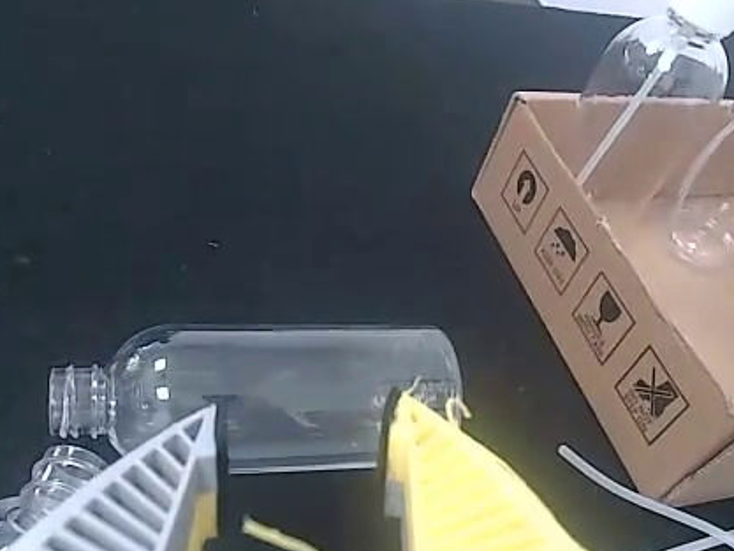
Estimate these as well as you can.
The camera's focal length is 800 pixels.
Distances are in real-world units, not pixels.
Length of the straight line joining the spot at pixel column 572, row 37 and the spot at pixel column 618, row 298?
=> 10.2 in
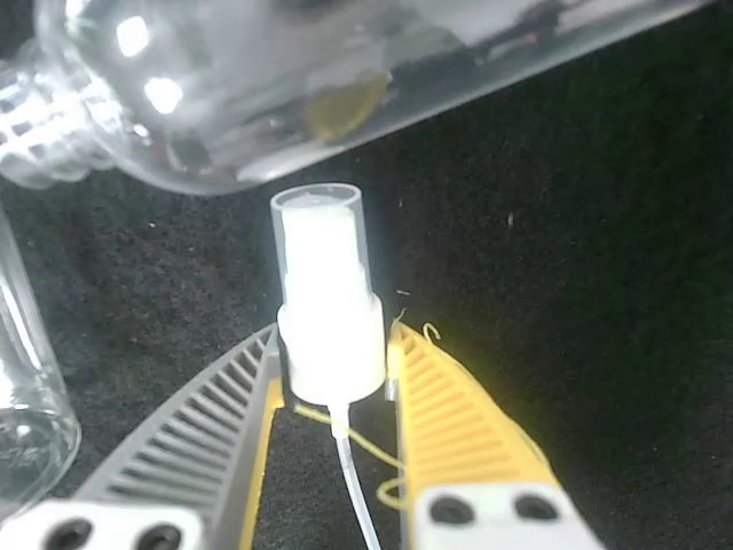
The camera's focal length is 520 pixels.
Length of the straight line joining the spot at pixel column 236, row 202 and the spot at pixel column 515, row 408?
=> 3.6 in
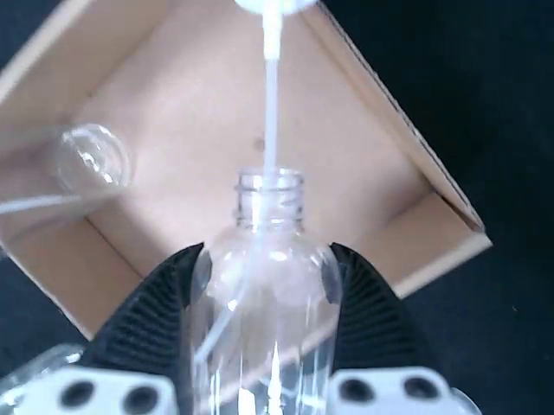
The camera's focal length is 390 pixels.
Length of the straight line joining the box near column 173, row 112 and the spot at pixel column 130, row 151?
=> 1.2 in
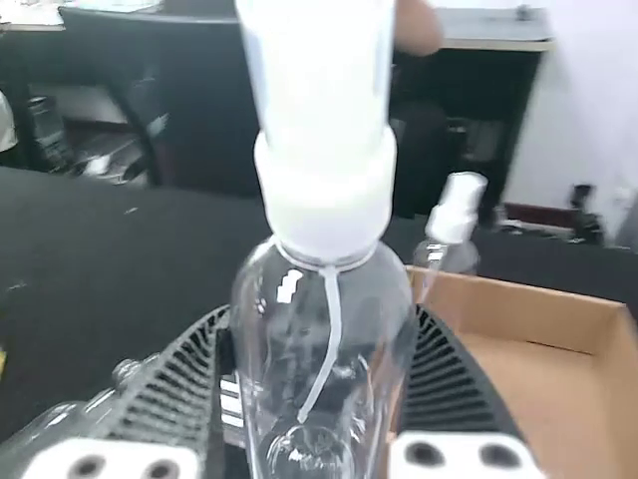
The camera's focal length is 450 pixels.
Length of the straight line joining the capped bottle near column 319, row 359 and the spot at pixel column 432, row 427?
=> 1.1 in
